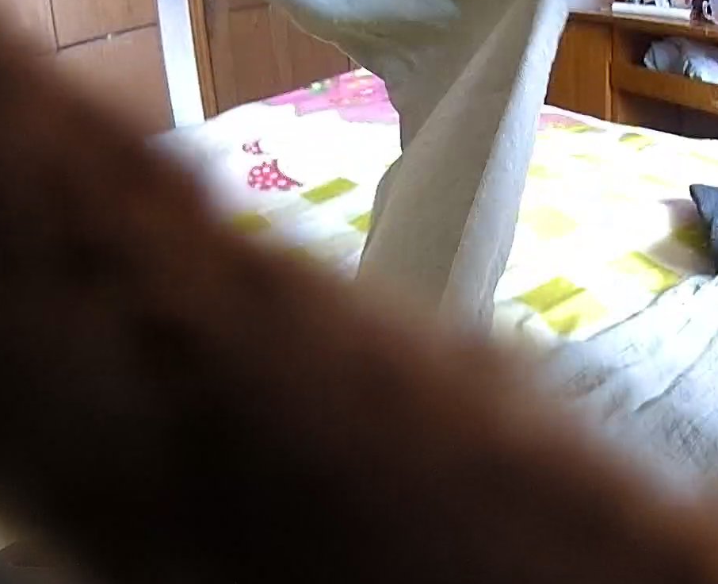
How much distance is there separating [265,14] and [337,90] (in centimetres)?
179.2

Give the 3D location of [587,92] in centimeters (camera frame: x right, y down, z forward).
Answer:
(62.1, -56.0, 148.8)

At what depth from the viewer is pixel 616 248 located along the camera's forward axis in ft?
1.627

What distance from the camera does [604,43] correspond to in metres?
1.393

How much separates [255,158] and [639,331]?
1.983ft

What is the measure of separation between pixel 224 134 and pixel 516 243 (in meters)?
0.683

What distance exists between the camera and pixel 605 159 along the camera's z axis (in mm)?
723

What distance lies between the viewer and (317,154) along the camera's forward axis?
2.593 feet

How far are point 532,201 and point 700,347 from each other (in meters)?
0.275

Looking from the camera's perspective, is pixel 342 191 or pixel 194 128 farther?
pixel 194 128

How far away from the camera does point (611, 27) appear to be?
4.457 feet

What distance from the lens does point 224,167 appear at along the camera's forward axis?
822 millimetres

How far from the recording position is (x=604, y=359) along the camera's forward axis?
359 millimetres

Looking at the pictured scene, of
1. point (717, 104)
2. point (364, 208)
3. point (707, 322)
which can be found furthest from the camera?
point (717, 104)

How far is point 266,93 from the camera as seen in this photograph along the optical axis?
2.975 m

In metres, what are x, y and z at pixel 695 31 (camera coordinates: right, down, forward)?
(0.777, -0.631, 1.139)

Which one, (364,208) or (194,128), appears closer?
(364,208)

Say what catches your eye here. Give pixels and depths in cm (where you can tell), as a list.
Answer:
- pale grey-green cloth pants (464,100)
- yellow-checked floral bedspread (590,218): 55.5 cm
- blurred brown furry band (281,401)
